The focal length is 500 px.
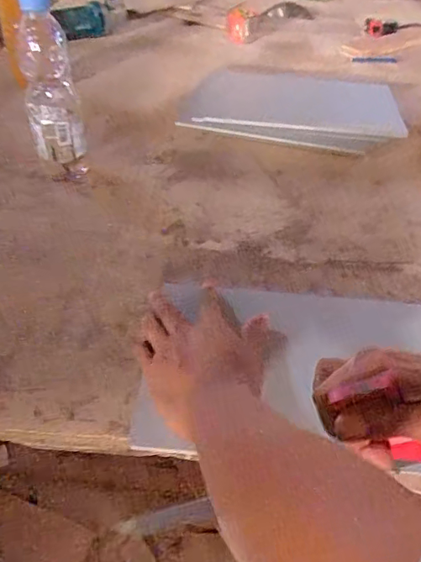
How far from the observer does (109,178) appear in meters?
0.721

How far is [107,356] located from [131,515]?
0.830 meters

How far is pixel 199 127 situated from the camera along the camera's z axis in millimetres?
799

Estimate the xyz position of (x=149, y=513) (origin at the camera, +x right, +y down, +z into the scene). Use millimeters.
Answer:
(-139, 531, 1148)

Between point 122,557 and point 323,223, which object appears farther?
point 122,557

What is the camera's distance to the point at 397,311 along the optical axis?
52.7 cm

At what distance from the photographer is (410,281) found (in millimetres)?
580

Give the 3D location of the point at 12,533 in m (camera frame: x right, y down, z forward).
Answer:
(-0.433, 0.551, 1.112)

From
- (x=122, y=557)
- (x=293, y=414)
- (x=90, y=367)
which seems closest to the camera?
(x=293, y=414)

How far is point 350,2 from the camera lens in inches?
55.58

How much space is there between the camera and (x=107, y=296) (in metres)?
0.547

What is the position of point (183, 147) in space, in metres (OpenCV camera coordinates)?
(-0.044, -0.219, 0.816)

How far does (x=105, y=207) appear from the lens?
2.197ft

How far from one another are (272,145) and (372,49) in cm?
54.2

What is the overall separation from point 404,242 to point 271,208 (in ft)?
0.599

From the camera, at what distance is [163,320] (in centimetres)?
47.6

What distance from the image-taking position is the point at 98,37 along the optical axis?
45.85 inches

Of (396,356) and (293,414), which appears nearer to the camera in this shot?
(396,356)

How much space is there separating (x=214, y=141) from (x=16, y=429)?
0.550 metres

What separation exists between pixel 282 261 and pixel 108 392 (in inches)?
10.23

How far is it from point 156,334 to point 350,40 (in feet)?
3.396

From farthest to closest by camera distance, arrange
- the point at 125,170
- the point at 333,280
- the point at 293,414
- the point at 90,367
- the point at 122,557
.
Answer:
the point at 122,557 > the point at 125,170 > the point at 333,280 > the point at 90,367 > the point at 293,414

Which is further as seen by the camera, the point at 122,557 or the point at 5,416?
the point at 122,557
